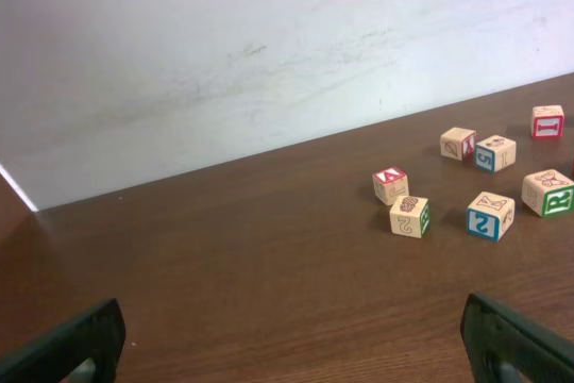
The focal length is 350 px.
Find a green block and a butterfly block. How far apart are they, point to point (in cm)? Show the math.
Green block: pixel (560, 198), depth: about 31.7 cm
Butterfly block: pixel (491, 207), depth: about 31.3 cm
Difference in the image plane: about 6.8 cm
Depth difference = 31.7 - 31.3 = 0.4 cm
Distance = sqrt(difference in the image plane^2 + depth difference^2) = sqrt(6.8^2 + 0.4^2) = 6.8 cm
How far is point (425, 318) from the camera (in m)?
0.271
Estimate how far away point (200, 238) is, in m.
0.448
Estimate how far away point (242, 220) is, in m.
0.459
